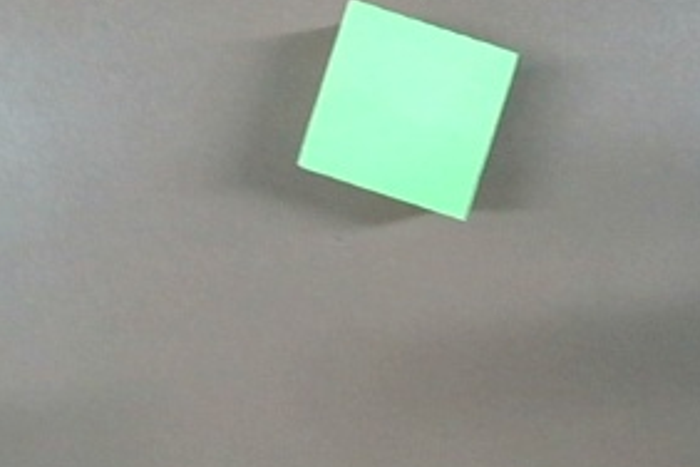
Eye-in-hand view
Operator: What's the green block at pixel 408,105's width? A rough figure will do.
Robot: 0.06 metres
